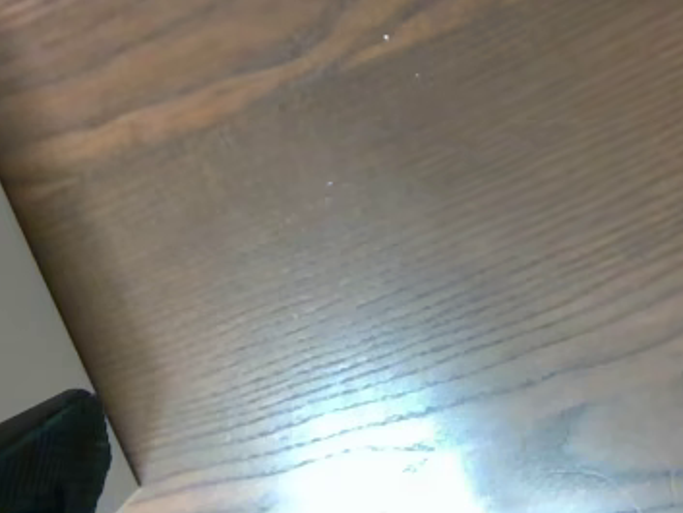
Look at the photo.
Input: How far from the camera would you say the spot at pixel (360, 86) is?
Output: The range from the camera to the spot at pixel (360, 86) is 0.279 m.
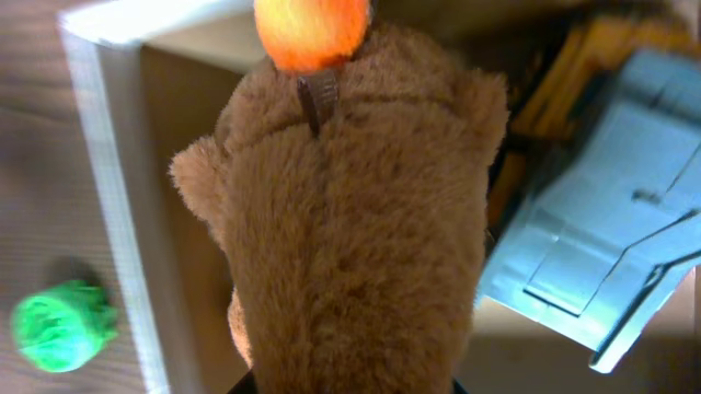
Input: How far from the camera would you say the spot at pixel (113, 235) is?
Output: The range from the camera to the spot at pixel (113, 235) is 0.219 m.
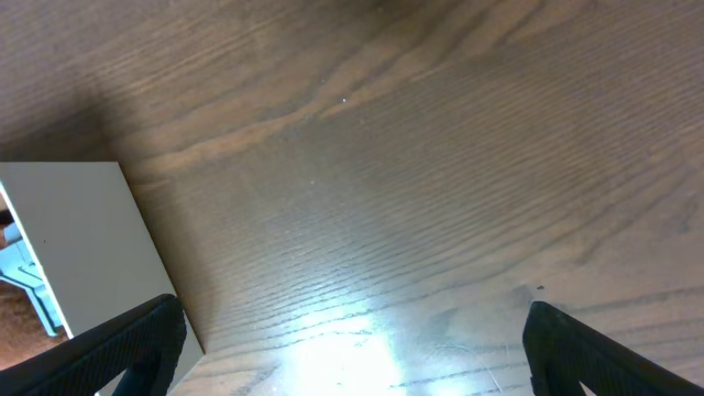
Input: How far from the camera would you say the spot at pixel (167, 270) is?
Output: The range from the camera to the spot at pixel (167, 270) is 0.310 m.
